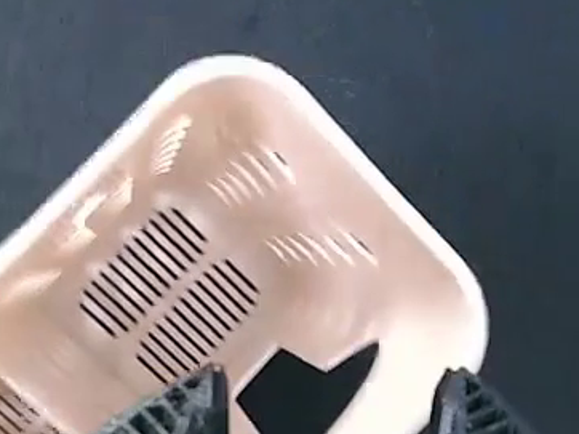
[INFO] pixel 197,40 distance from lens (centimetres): 31.7
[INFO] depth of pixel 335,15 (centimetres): 31.5
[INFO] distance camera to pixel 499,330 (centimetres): 27.7
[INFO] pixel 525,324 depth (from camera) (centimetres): 27.7
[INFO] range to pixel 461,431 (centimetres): 10.7
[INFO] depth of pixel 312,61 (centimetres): 31.0
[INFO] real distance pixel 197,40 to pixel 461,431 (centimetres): 24.4
